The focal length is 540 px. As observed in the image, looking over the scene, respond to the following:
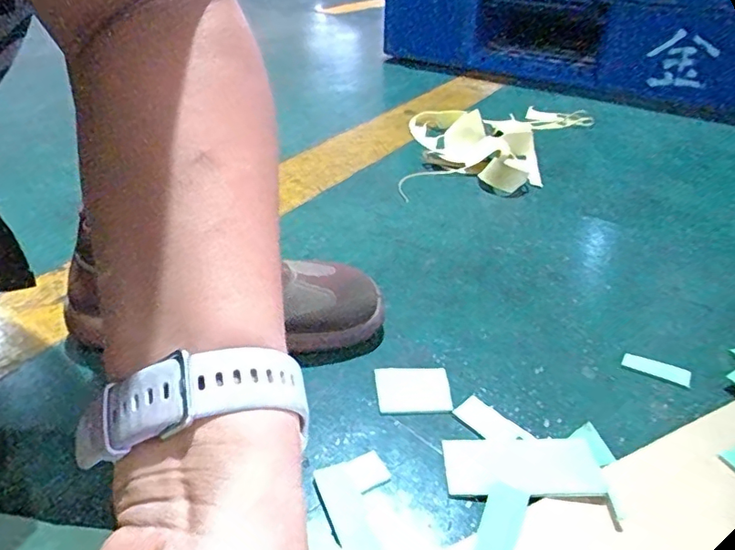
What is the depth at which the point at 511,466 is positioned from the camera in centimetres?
34.5

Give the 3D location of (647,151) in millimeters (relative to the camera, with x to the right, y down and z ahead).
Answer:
(422, -187, 814)

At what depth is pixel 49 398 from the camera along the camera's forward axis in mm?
401

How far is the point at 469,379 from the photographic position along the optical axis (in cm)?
41.6

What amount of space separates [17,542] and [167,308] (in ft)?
0.76

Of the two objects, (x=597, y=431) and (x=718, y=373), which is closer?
(x=597, y=431)

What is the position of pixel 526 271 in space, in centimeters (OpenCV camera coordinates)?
(16.0, -0.3, 54.3)

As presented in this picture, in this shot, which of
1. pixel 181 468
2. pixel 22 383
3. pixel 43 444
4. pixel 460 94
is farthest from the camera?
pixel 460 94

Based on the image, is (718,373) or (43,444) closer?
(43,444)

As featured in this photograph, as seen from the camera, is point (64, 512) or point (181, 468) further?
point (64, 512)

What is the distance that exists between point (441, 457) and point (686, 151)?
2.233 ft

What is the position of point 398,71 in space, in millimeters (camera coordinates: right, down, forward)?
(77, -511, 1350)

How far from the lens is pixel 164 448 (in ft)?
0.52

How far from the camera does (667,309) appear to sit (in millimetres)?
501

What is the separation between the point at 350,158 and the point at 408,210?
19.1 cm

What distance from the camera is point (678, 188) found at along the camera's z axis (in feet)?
2.27

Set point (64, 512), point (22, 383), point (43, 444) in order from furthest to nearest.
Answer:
1. point (22, 383)
2. point (43, 444)
3. point (64, 512)

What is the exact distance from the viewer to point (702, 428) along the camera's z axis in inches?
14.57

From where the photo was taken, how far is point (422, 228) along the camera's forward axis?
61.4cm

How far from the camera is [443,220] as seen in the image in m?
0.63

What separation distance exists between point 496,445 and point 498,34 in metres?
1.00

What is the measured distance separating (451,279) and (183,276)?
384 mm

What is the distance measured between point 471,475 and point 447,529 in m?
0.04
